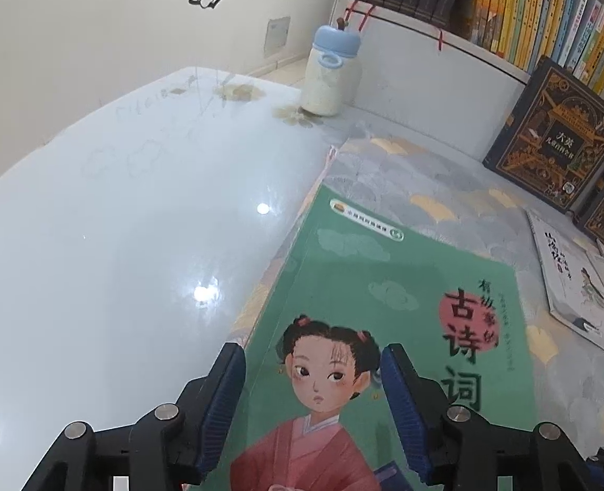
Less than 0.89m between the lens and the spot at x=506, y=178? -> Yep.
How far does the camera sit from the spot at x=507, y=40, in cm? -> Around 38.0cm.
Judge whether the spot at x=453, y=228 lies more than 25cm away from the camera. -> Yep.
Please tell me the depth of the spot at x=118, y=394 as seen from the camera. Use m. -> Around 0.148m.
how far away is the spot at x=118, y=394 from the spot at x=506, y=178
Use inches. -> Around 23.9in.
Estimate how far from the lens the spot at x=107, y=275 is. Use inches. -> Around 8.0in.
